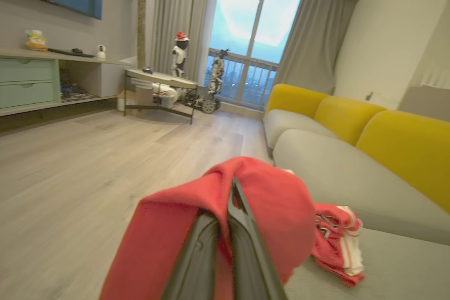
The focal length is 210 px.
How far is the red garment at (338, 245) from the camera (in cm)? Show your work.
Physical size ≈ 11.2 cm
Endpoints: (338, 206), (338, 275)
Apparent size = 275 - 206 = 69 px
Distance from the camera = focal length * physical size / apparent size = 210 * 11.2 / 69 = 34.1 cm
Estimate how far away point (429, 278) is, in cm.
39.1
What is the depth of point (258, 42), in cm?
358.6
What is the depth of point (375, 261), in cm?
41.3
